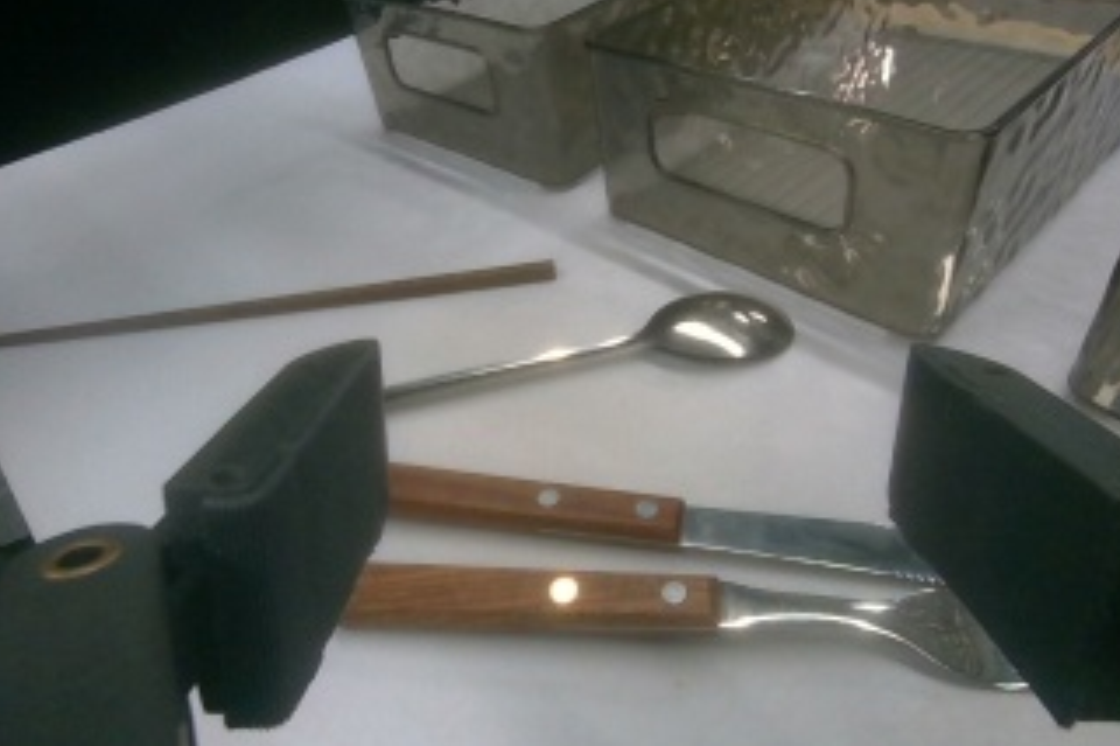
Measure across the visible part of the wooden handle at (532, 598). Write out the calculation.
Actual size ≈ 1.3 cm
Edge pixels: (532, 572), (532, 628)
Size in the image = 628 − 572 = 56 px
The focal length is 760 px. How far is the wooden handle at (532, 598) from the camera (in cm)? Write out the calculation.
Depth = focal length × actual size / size in the image = 760 × 1.3 / 56 = 17.6 cm
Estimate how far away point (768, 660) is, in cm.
18.0
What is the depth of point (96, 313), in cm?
32.8
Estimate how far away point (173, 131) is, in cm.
47.2
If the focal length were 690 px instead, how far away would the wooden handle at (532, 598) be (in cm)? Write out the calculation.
Depth = focal length × actual size / size in the image = 690 × 1.3 / 56 = 16.0 cm
